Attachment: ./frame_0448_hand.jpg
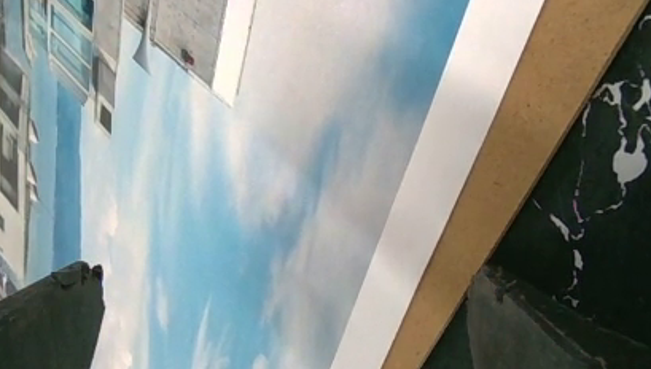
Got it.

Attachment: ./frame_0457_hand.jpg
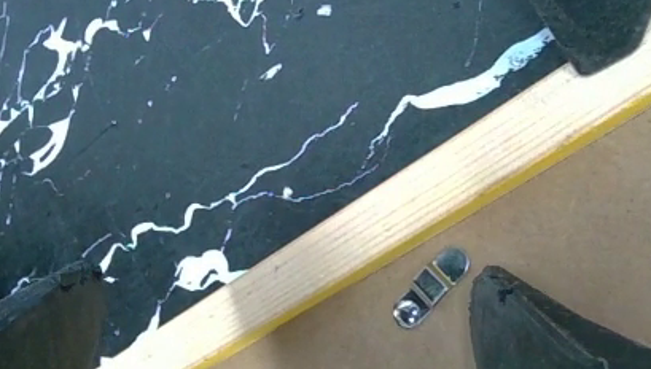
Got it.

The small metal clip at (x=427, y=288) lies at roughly 16.2 centimetres from the camera.
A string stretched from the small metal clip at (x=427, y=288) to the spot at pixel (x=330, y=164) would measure 4.8 centimetres.
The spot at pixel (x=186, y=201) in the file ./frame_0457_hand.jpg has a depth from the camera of 21.7 centimetres.
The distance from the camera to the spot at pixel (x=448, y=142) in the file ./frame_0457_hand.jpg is 16.5 centimetres.
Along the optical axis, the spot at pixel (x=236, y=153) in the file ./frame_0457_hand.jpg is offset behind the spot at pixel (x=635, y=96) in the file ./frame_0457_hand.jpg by 6.7 centimetres.
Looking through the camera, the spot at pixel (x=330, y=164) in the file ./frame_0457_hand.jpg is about 19.2 centimetres away.
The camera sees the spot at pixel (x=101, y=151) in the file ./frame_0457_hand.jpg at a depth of 24.1 centimetres.
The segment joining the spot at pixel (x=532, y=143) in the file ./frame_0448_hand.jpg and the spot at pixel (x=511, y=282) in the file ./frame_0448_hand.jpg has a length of 2.7 centimetres.
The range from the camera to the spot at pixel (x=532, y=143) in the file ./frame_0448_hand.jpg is 13.2 centimetres.
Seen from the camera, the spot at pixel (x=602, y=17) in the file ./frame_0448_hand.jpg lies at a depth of 11.7 centimetres.
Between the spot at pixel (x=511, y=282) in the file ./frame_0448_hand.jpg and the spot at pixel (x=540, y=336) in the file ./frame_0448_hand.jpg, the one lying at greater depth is the spot at pixel (x=511, y=282) in the file ./frame_0448_hand.jpg.
